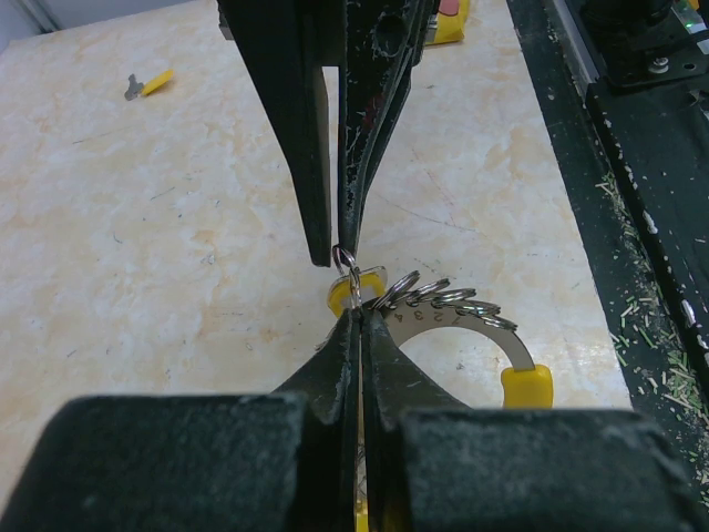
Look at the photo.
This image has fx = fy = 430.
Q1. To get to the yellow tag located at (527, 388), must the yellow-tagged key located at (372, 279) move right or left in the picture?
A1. right

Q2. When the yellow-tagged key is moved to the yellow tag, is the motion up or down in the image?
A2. down

